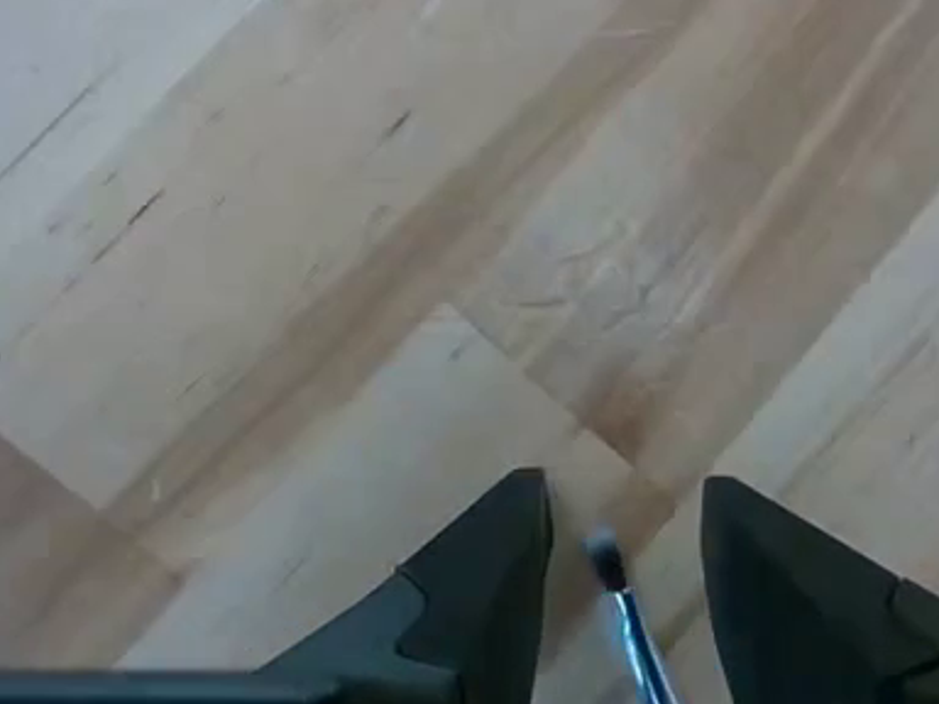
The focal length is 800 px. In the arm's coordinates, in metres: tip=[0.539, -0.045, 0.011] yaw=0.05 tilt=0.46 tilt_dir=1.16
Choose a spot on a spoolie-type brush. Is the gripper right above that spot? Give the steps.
Spoolie-type brush: pixel (602, 551)
Where the gripper would land: (635, 516)
Error right in the image ≈ -0.006 m
Error up in the image ≈ -0.004 m
Image right, in the arm's axes = (cos(yaw), sin(yaw)) = (cos(0.05), sin(0.05)) = (0.999, 0.050)
Image up, in the arm's axes = (-sin(yaw), cos(yaw)) = (-0.050, 0.999)
Move = error right · image right + error up · image up = -0.006 · (0.999, 0.050) + (-0.004) · (-0.050, 0.999) = (-0.006, -0.004) m
Target = tip + move = (0.539, -0.045) + (-0.006, -0.004) = (0.533, -0.049) m
Distance to move = √((-0.006)² + (-0.004)²) = 0.007 m
Lined up (within 0.02 m)? 0.007 < 0.02, so yes
